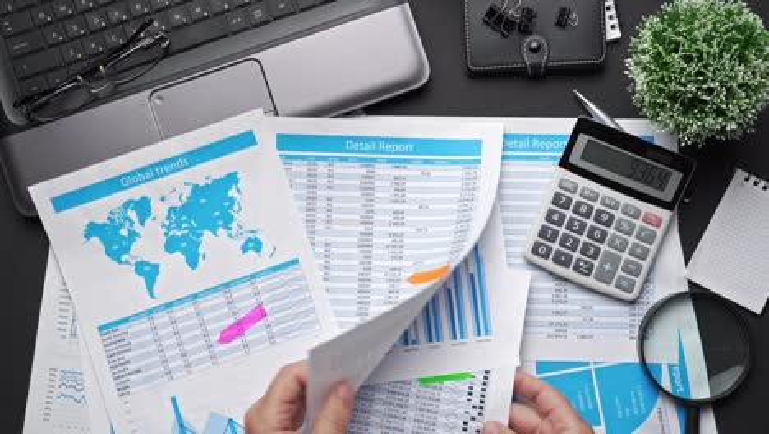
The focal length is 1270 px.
1. What distance is the eyeglasses from the camera at?
a: 53.4 centimetres
b: 27.1 centimetres
c: 105.3 centimetres
c
2. Give me the range from the camera to the magnifying glass lens.
a: 53.7 centimetres
b: 105.5 centimetres
b
3. camera to the keyboard key at column 196, row 33 distance pls
a: 190.1 centimetres
b: 104.9 centimetres
b
4. Distance between the calculator at column 608, row 209 and the white paper sheet at column 385, row 221 please
a: 4.1 centimetres
b: 18.6 centimetres
c: 8.8 centimetres
b
5. How far is the magnifying glass lens at column 695, row 347 located from the spot at pixel column 460, row 170?
a: 24.5 centimetres
b: 3.8 centimetres
c: 13.2 centimetres
d: 7.1 centimetres
a
6. What is the depth value of the spot at pixel column 460, row 170?
a: 26.9 centimetres
b: 106.5 centimetres
c: 53.6 centimetres
b
7. How far back from the lens is the white paper sheet at column 385, row 221?
a: 28.9 centimetres
b: 204.3 centimetres
c: 55.5 centimetres
d: 106.4 centimetres
d
8. Report the point-to-point distance between the spot at pixel column 232, row 104 and the keyboard key at column 196, row 33.
a: 6.5 centimetres
b: 17.7 centimetres
c: 10.7 centimetres
d: 29.1 centimetres
a
